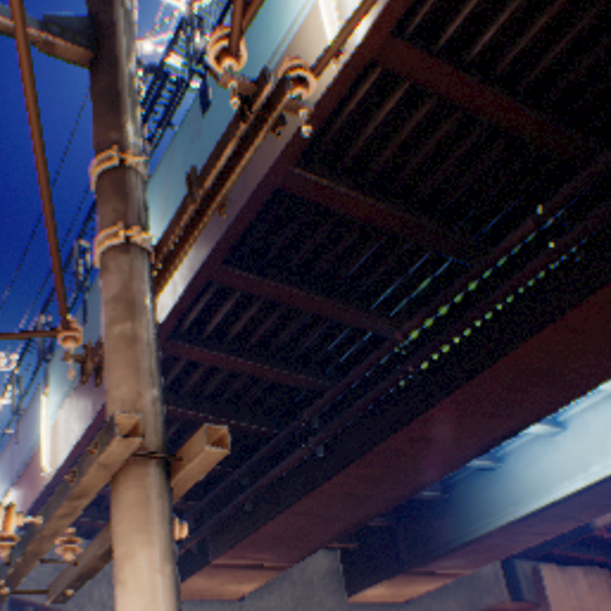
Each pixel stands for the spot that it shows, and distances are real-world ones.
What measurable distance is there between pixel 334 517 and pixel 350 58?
884 centimetres

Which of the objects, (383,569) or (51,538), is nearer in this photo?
(51,538)

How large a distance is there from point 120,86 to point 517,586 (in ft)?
78.0

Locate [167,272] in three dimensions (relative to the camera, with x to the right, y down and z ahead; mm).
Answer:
(-558, -112, 3113)

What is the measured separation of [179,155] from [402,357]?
4316mm

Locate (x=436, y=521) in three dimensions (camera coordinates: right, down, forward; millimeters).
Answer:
(3113, 5201, 17683)

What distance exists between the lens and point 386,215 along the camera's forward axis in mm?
9570

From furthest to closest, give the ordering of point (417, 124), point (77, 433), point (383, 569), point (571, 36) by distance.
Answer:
point (383, 569) → point (77, 433) → point (417, 124) → point (571, 36)

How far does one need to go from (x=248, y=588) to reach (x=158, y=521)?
16421mm

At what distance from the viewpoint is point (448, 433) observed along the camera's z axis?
11679 millimetres

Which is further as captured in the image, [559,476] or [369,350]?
[559,476]

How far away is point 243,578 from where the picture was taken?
16741 millimetres

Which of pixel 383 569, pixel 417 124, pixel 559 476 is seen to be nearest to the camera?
pixel 417 124

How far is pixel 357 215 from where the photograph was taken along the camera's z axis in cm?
953

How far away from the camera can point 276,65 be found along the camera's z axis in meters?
9.17

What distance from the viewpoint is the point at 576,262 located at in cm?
936

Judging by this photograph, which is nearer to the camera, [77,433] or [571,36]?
[571,36]

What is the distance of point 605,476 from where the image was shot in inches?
567

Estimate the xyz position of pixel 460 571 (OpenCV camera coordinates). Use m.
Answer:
(4.01, 6.92, 18.98)

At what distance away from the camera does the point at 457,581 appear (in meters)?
22.2

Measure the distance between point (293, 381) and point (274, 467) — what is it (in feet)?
8.22

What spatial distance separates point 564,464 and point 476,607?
9091 mm

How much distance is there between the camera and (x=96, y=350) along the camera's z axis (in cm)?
352
